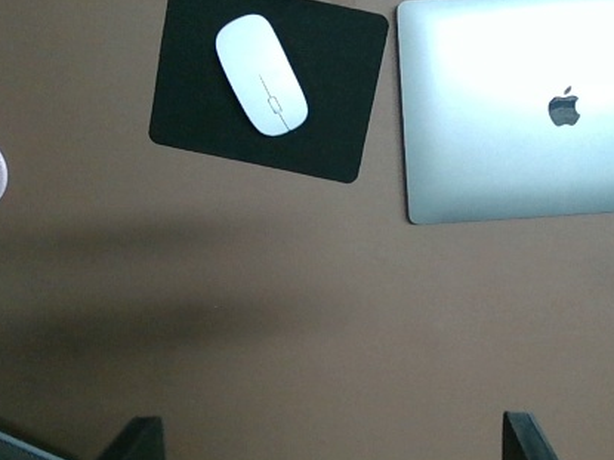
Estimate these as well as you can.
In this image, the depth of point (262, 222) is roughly 57.7 cm.
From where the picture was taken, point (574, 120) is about 51.5 cm away.
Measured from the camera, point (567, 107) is 51.4 cm away.
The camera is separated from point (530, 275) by 55.9 cm.
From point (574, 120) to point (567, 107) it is 1.5 cm.
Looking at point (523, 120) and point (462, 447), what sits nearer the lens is point (523, 120).
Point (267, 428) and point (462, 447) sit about 21.0 cm from each other.
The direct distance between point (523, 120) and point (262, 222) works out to 27.1 cm.
